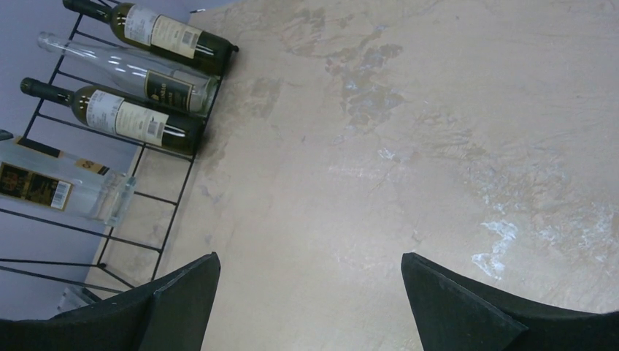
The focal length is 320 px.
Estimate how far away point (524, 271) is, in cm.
30.5
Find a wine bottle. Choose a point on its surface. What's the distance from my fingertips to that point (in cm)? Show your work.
Where the fingertips would meet: at (310, 257), depth ≈ 14.6 cm
Wine bottle: at (106, 109), depth ≈ 53.0 cm
Forward = object depth - fingertip depth = 53.0 - 14.6 = 38.4 cm
Right of the fingertips ≈ -35.1 cm
Down from the fingertips ≈ -15.4 cm
Distance = √(forward² + right² + down²) = √(38.4² + (-35.1)² + (-15.4)²) = 54.3 cm
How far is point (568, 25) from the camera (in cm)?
35.3
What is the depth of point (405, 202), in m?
0.39
